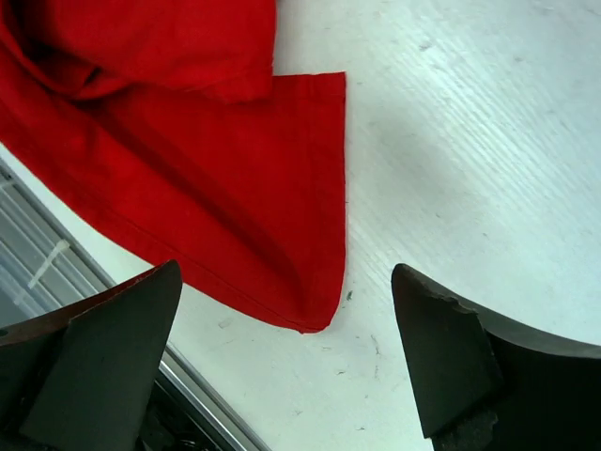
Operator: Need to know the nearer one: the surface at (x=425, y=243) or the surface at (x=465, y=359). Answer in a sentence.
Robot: Pretty sure it's the surface at (x=465, y=359).
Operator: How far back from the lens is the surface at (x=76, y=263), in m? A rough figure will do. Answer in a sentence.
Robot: Its depth is about 0.32 meters.
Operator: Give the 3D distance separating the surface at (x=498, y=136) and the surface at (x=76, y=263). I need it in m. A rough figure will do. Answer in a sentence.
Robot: The distance is about 0.33 meters.
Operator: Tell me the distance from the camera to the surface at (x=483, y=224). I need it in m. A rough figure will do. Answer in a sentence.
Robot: I'd estimate 0.21 meters.
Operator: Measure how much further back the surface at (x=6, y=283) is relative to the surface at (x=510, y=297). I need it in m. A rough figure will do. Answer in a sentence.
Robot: Depth difference is 0.13 meters.
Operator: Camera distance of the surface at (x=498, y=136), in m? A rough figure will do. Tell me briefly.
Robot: 0.20 meters, roughly.
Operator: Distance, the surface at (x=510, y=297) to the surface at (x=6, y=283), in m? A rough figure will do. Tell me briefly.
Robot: 0.43 meters or so.
